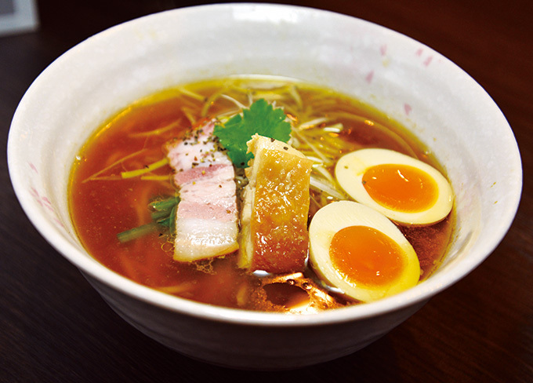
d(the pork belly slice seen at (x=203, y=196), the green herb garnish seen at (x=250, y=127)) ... 4.4 cm
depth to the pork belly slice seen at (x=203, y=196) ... 31.2 cm
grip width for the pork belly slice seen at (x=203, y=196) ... 2.4 cm
